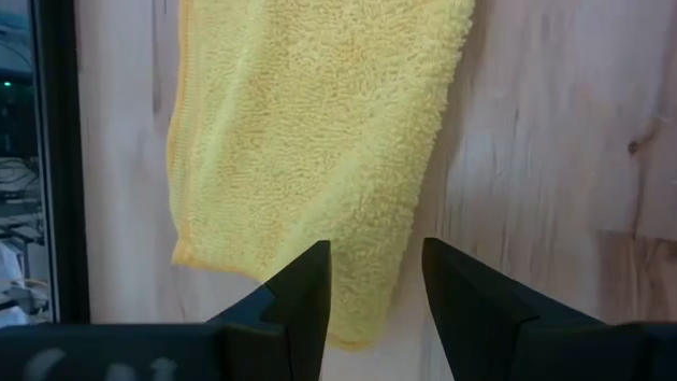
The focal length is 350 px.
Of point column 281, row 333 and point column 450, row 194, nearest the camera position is point column 281, row 333.
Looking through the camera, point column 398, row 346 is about 13.5 cm away.
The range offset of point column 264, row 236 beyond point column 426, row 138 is 4.0 cm.
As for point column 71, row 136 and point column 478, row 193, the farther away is point column 71, row 136.
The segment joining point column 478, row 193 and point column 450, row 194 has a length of 0.9 cm.
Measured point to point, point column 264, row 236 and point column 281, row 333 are 10.4 cm apart.
